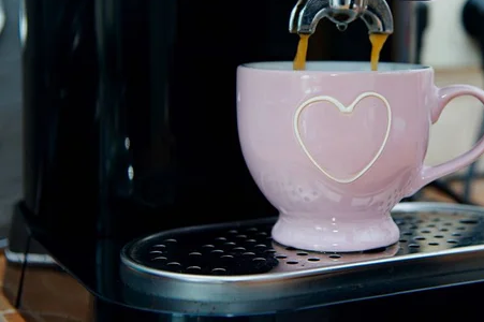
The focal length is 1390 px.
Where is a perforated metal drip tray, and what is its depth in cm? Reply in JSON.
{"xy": [324, 277], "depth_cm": 60.7}
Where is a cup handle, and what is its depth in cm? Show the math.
Position in the image: (471, 152)
Edges: (410, 195), (482, 90)
Apparent size = √((482 − 410)² + (195 − 90)²) = 127 px
Physical size ≈ 6.0 cm
Distance = focal length × physical size / apparent size = 1390 × 6.0 / 127 = 65.7 cm
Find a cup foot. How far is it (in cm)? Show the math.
Position in the image: (336, 234)
Edges: (273, 233), (399, 234)
Apparent size = √((399 − 273)² + (234 − 233)²) = 126 px
Physical size ≈ 5.9 cm
Distance = focal length × physical size / apparent size = 1390 × 5.9 / 126 = 65.1 cm
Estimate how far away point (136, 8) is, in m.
0.68
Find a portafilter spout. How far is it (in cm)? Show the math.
Position in the image: (341, 6)
Edges: (293, 8), (389, 8)
Apparent size = 389 − 293 = 96 px
Physical size ≈ 4.5 cm
Distance = focal length × physical size / apparent size = 1390 × 4.5 / 96 = 65.2 cm
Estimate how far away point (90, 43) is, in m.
0.68
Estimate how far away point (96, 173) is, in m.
0.69
